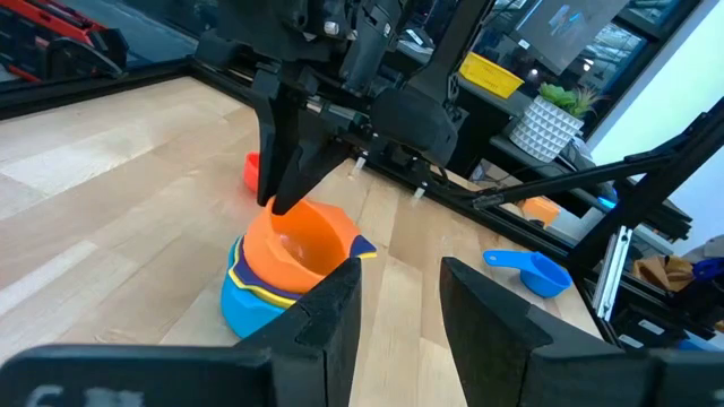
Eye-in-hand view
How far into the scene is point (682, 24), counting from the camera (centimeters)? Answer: ~275.5 cm
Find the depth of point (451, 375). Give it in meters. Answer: ~0.326 m
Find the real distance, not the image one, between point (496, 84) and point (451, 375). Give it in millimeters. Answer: ~810 mm
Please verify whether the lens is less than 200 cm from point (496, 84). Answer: Yes
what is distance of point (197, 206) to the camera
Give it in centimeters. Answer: ~35.4 cm
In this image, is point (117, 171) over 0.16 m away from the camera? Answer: Yes
